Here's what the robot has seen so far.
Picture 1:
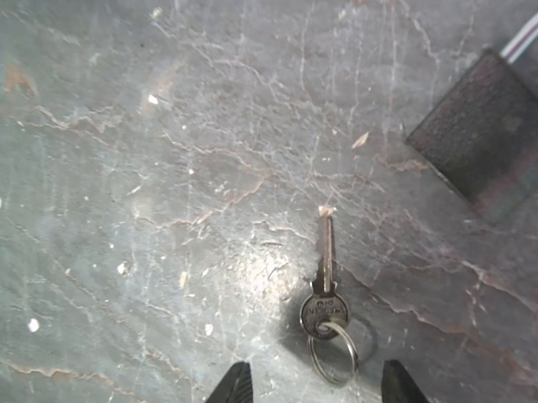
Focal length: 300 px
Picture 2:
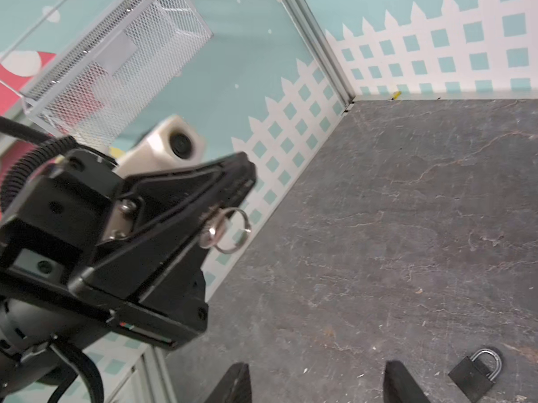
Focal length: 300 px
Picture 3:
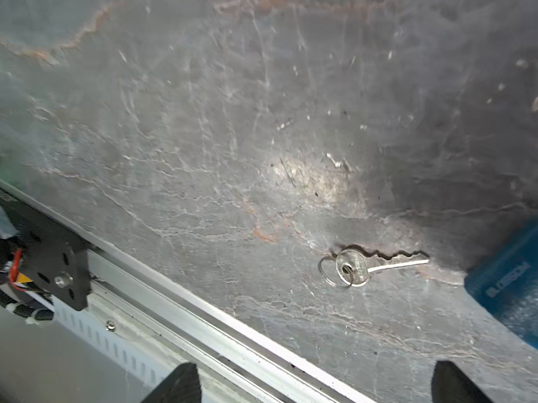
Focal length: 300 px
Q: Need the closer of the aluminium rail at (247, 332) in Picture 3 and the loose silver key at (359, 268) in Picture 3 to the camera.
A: the loose silver key
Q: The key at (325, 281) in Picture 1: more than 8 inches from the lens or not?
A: no
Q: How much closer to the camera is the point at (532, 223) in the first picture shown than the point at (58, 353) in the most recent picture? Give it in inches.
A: 11.3 inches
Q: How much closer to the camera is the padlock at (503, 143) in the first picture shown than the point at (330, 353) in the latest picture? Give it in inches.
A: 4.0 inches
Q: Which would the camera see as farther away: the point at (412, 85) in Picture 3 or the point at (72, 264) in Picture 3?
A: the point at (72, 264) in Picture 3
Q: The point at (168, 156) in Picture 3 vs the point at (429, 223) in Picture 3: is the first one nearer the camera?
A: no
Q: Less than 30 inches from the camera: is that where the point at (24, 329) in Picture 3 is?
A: yes
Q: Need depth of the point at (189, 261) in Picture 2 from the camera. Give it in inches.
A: 5.9 inches
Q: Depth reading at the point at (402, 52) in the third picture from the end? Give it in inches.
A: 3.3 inches
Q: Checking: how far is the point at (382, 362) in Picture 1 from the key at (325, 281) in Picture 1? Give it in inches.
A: 1.3 inches
